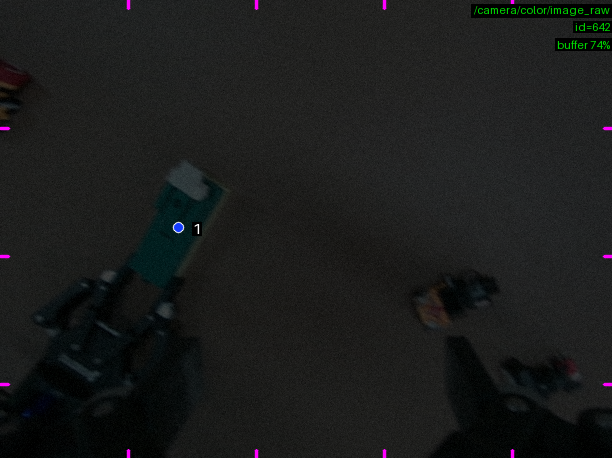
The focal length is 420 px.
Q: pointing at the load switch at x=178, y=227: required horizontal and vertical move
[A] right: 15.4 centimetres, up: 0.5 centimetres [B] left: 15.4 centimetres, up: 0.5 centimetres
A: [B] left: 15.4 centimetres, up: 0.5 centimetres
